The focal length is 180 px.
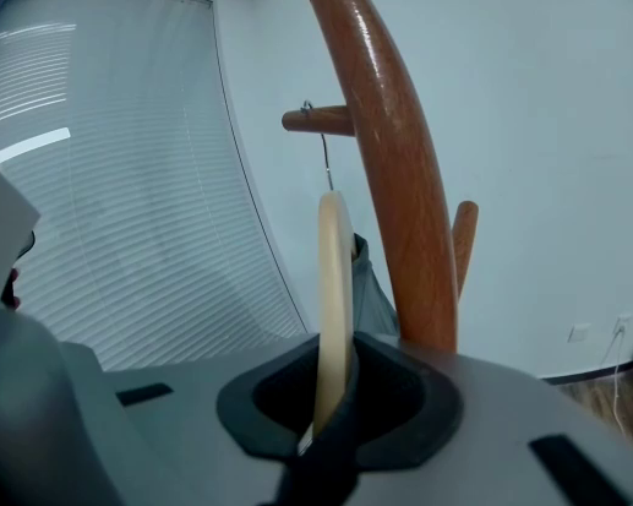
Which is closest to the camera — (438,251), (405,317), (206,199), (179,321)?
(438,251)

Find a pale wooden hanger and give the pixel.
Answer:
(333, 288)

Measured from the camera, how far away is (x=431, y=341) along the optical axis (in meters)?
0.076

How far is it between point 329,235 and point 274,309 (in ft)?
2.053

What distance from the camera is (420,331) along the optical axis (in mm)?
78

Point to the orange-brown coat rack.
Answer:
(402, 190)

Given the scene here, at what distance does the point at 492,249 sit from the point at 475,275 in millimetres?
102

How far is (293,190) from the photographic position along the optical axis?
0.686 m

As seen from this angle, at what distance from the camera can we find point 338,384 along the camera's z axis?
0.082 m

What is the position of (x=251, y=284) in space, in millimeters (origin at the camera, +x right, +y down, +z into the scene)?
(-218, 107, 613)

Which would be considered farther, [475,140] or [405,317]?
[475,140]

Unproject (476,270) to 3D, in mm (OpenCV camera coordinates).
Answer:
(504, 61, 457)

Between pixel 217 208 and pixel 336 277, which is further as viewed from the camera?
pixel 217 208

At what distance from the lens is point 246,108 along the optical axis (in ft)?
1.859

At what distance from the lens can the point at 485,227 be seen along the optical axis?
40.4 centimetres

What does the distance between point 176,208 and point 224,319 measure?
35.0cm

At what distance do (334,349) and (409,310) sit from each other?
0.042 metres

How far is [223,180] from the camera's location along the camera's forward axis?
1.808ft

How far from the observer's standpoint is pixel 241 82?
0.538 m
